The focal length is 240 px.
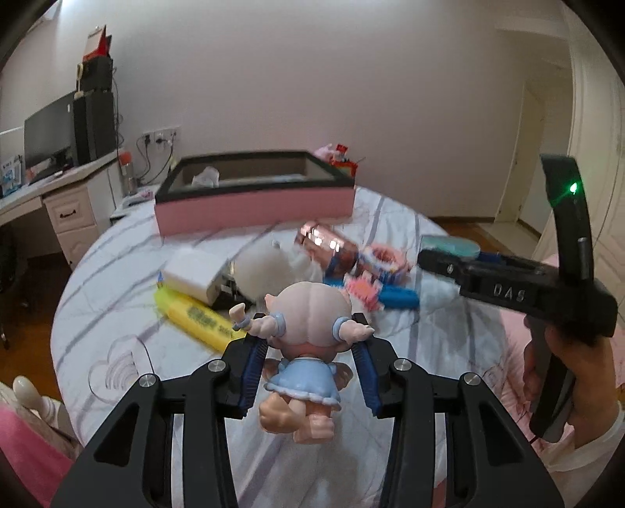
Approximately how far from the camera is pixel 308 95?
1.23m

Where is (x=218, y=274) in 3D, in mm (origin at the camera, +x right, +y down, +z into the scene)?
(-70, 14, 185)

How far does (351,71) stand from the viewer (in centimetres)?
118.6

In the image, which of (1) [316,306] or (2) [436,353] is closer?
(1) [316,306]

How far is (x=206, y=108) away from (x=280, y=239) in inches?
50.10

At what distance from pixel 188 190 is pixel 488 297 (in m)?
0.32

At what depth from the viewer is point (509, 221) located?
2645 mm

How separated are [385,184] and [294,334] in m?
1.87

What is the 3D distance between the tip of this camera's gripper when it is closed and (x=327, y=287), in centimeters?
2.9

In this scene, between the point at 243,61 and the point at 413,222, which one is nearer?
the point at 413,222

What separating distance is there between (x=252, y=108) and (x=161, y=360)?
141.9 cm

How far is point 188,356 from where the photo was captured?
148 mm

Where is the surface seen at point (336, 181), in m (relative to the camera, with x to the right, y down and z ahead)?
(0.042, -0.106, 0.325)

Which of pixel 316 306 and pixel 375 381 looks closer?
pixel 375 381

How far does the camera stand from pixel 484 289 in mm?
114

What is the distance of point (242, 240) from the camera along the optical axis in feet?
0.93

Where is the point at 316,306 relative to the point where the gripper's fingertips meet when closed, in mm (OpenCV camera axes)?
(4, -13, -27)

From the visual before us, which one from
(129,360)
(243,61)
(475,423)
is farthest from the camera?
(243,61)

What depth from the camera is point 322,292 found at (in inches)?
4.28

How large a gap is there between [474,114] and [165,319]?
262.2 cm

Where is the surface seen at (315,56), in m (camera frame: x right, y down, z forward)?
(0.053, -1.216, 1.078)

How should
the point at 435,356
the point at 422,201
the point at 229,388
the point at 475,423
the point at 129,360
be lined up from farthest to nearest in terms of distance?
the point at 422,201
the point at 435,356
the point at 129,360
the point at 229,388
the point at 475,423

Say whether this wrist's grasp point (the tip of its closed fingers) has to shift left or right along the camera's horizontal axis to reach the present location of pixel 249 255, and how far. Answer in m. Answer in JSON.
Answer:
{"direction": "left", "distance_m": 0.041}

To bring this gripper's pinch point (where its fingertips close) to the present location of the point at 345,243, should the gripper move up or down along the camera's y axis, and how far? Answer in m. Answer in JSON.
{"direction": "up", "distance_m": 0.048}

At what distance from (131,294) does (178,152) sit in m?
1.33

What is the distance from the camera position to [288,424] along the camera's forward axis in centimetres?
7.2

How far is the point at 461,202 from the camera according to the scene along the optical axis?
2134 mm
